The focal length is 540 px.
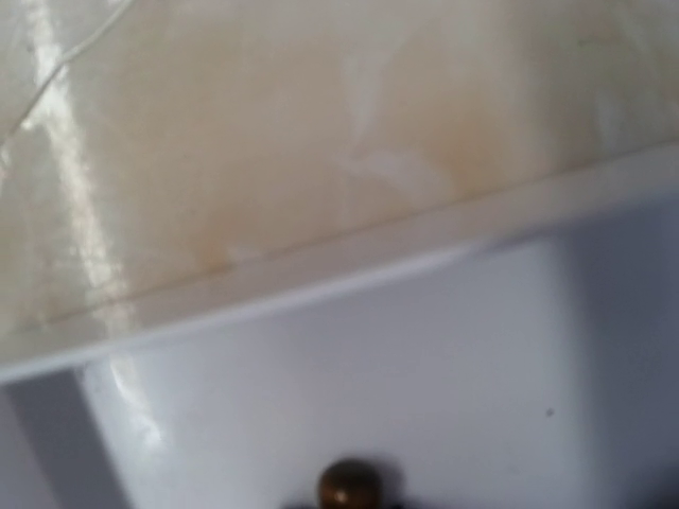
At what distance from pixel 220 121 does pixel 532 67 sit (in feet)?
0.17

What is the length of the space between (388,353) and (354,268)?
15 millimetres

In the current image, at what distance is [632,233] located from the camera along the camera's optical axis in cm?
8.5

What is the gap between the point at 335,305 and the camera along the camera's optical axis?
0.09 meters

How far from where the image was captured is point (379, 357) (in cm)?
8.8

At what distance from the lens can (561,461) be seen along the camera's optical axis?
0.09m

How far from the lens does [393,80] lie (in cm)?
8.3

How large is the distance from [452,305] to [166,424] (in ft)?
0.18

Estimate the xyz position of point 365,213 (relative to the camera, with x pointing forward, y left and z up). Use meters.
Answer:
(0.086, -0.005, 0.007)

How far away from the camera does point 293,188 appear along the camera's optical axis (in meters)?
0.09

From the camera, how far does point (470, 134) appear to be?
0.08 m

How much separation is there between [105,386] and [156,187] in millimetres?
36

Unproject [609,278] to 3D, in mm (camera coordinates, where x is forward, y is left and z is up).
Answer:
(86, -47, -4)

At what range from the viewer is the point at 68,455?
0.09m

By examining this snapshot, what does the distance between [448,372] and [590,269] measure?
0.03m

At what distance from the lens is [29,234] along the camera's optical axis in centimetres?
8.7

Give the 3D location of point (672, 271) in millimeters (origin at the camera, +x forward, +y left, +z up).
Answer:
(86, -59, -3)

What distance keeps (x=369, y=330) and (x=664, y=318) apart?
53mm
